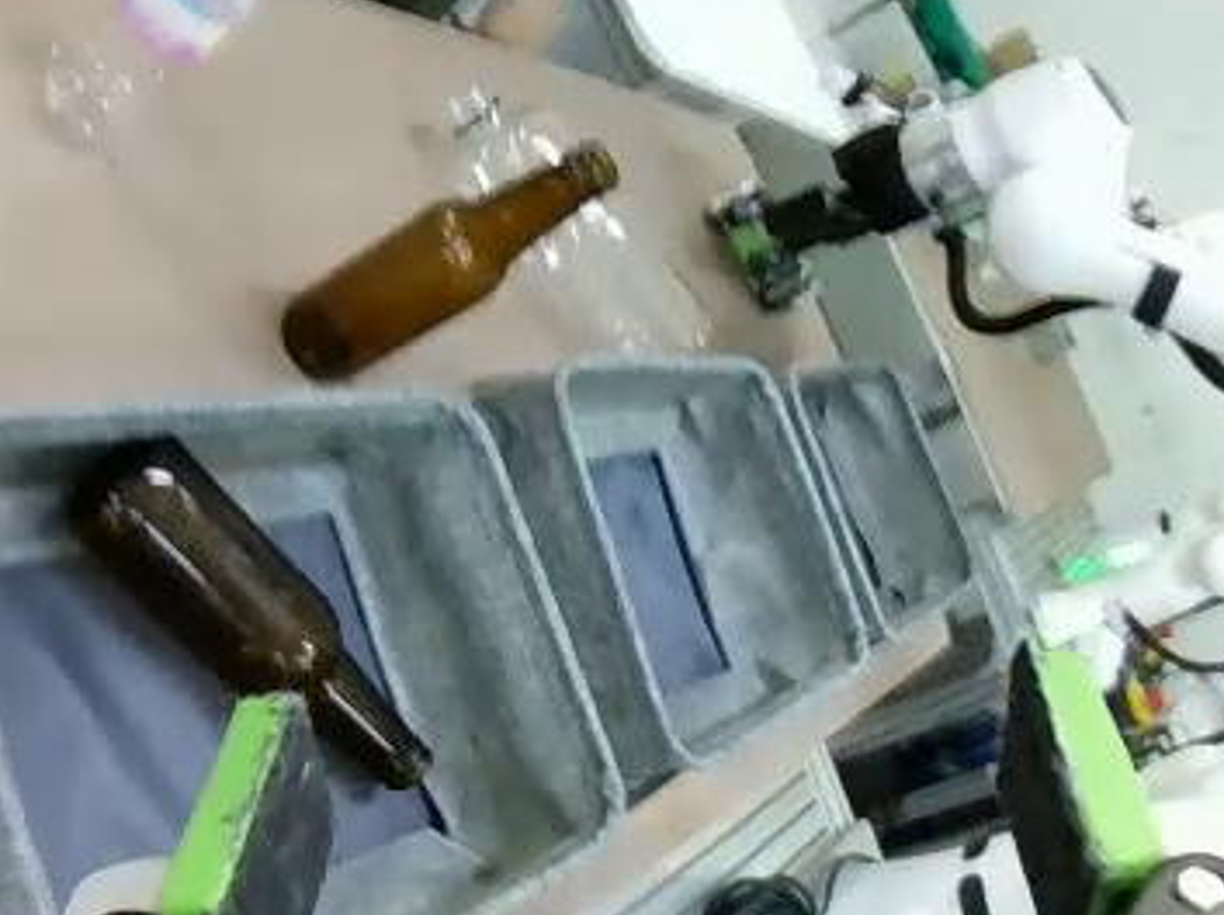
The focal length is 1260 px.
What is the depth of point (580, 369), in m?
0.657
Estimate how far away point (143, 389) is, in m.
0.555
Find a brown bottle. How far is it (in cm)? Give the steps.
Position in the image: (452, 251)
Edge pixels: (421, 211), (478, 298)
Apparent size = sqrt((478 - 421)^2 + (298 - 211)^2) = 104 px
Real size: about 4.8 cm
Depth = focal length * real size / apparent size = 1260 * 4.8 / 104 = 58.2 cm
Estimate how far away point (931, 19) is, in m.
2.029
